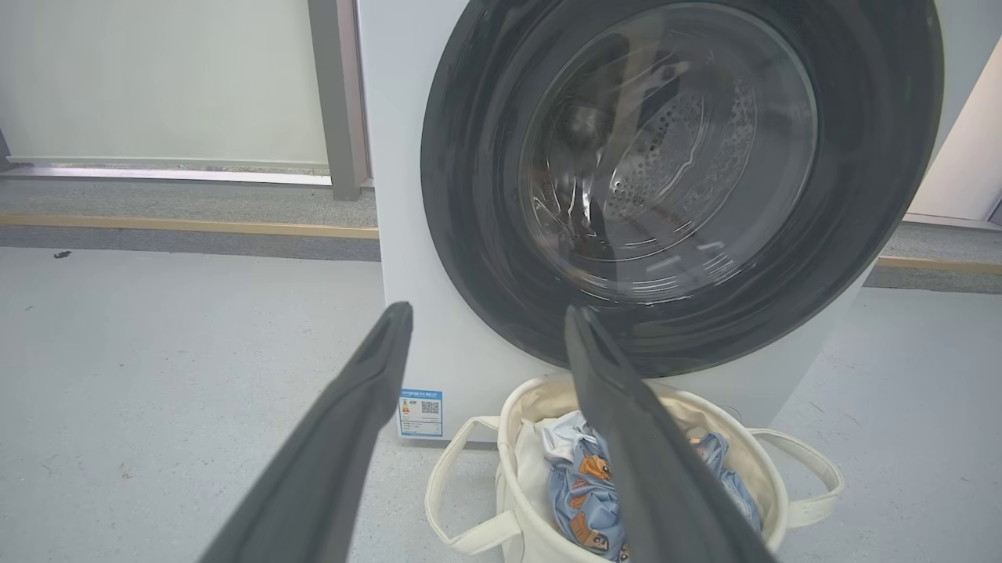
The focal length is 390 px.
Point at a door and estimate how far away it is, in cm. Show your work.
Position in the image: (470, 195)
Edges: (423, 188), (916, 188)
Span in the image = 916 - 423 = 493 px
Actual span ≈ 48.0 cm
Distance from the camera = focal length * actual span / span in the image = 390 * 48.0 / 493 = 38.0 cm
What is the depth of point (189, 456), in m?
0.618
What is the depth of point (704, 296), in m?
0.461
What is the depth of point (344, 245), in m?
1.236
